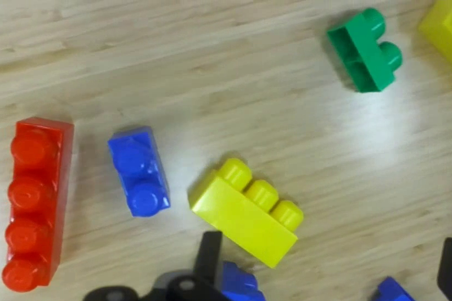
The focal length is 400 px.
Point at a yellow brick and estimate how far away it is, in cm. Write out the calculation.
Location: (245, 216)
Edges: (225, 235), (268, 183)
Apparent size = √((268 - 225)² + (235 - 183)²) = 67 px
True size ≈ 6.0 cm
Distance from the camera = focal length × true size / apparent size = 400 × 6.0 / 67 = 35.8 cm
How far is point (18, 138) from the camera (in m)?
0.275
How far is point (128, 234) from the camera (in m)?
0.370
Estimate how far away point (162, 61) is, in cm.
33.0
